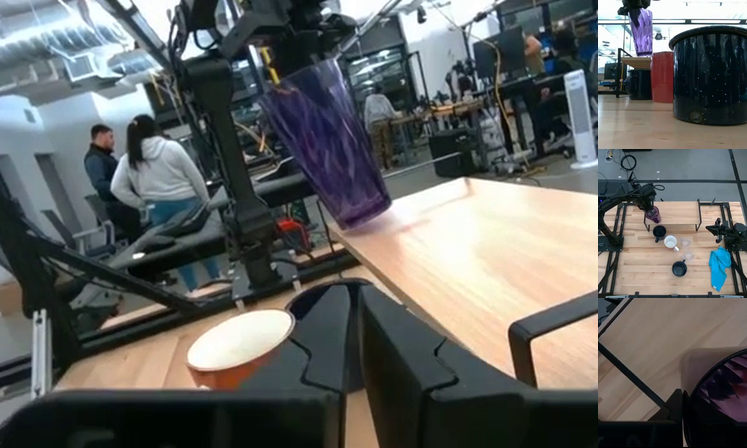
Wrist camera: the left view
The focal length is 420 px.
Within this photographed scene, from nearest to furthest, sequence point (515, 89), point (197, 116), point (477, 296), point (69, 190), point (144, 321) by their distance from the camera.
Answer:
point (477, 296), point (197, 116), point (144, 321), point (515, 89), point (69, 190)

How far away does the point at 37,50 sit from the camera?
12.196ft

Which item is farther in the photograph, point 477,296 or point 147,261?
point 147,261

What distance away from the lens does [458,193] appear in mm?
485

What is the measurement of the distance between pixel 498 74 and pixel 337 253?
343.7cm

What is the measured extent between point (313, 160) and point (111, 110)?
464.1 centimetres

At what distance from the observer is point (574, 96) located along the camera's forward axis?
3.33 meters

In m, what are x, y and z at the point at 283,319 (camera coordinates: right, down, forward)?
(-0.013, 0.083, 0.363)

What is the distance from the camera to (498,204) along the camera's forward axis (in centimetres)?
39.9

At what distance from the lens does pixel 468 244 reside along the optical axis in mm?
323

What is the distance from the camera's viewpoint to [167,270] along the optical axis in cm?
110.4

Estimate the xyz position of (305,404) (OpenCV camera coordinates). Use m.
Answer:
(0.001, 0.015, 0.035)

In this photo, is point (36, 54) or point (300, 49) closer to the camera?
point (300, 49)

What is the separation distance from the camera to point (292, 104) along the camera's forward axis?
435 mm

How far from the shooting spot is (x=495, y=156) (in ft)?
12.64

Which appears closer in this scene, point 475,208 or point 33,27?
point 475,208

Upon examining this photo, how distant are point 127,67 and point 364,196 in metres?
4.63

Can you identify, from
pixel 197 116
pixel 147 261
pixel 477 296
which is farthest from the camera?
pixel 147 261

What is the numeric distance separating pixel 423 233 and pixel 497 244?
84 mm

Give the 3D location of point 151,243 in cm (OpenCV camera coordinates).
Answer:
(-41.5, 5.5, 120.3)

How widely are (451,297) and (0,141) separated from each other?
4879mm

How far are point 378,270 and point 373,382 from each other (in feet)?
0.80

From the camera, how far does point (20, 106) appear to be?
13.991 feet
